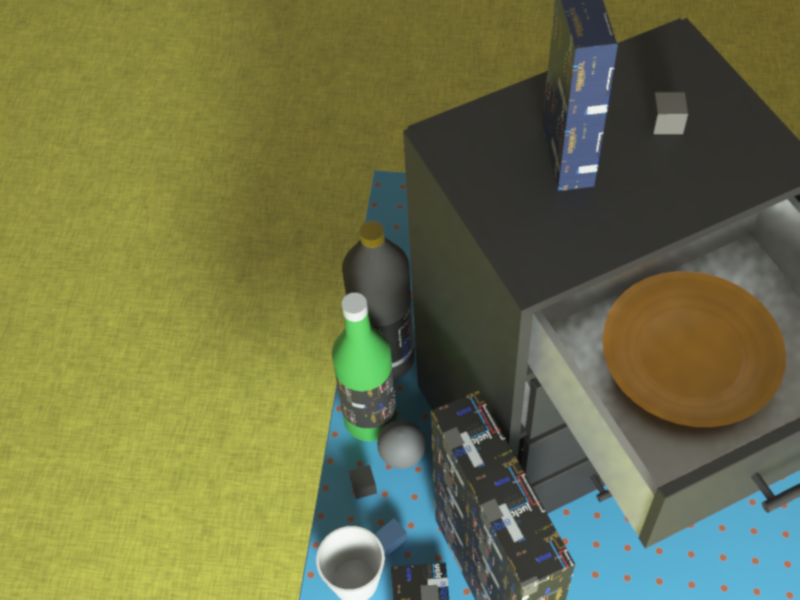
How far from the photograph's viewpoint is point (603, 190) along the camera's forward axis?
1102 mm

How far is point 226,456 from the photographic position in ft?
7.372

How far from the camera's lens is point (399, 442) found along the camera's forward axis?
1.499 meters

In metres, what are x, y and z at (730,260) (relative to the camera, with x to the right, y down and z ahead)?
(0.358, -0.043, 1.209)

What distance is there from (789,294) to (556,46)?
387 mm

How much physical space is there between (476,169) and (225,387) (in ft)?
4.350

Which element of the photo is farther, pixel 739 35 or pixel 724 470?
pixel 739 35

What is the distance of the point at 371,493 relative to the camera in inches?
59.99

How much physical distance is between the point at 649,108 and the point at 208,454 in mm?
1368

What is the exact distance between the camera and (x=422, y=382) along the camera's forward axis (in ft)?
5.177

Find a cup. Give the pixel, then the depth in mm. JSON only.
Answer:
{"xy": [351, 562], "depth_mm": 1474}

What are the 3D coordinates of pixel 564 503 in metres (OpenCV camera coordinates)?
(0.219, 0.271, 1.486)

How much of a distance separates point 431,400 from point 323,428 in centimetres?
74.0

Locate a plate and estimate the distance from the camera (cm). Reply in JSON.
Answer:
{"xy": [694, 349], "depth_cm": 114.6}

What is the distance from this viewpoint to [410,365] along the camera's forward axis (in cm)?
162.6

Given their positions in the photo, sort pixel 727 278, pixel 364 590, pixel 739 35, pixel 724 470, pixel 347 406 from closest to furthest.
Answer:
pixel 724 470 → pixel 727 278 → pixel 364 590 → pixel 347 406 → pixel 739 35

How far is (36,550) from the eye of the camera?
2.155 meters

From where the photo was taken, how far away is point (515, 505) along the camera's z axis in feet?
3.836

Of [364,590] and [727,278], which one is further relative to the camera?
[364,590]
